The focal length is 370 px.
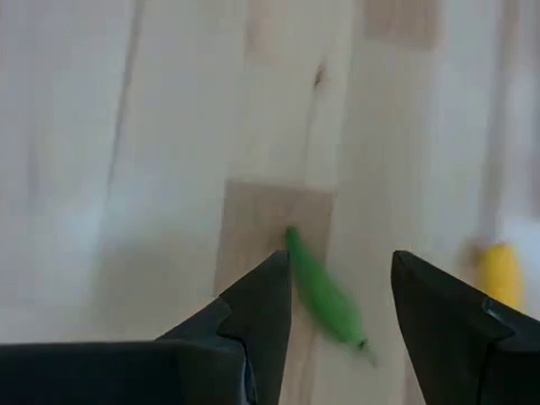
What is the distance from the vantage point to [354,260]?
0.526 feet

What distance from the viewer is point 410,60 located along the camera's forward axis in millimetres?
168

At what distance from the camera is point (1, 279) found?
141mm

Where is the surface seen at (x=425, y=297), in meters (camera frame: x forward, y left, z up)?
(0.078, -0.035, -0.021)

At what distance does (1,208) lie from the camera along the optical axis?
142 millimetres

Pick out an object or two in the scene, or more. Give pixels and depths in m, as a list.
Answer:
- small green chili (322, 296): 0.147 m

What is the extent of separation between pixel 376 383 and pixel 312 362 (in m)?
0.033

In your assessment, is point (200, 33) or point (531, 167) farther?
point (531, 167)

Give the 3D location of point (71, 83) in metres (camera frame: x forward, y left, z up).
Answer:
(0.147, 0.075, 0.045)

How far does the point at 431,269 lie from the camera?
0.284 feet

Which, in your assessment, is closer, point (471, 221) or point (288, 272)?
point (288, 272)

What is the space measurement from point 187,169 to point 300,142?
0.049m

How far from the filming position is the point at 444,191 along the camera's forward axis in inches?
6.61

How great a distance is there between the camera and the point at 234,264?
0.153 metres

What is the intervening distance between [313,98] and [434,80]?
0.205 ft

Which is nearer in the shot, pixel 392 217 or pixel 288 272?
pixel 288 272

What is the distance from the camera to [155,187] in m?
0.150

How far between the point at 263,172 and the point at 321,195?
1.06 inches
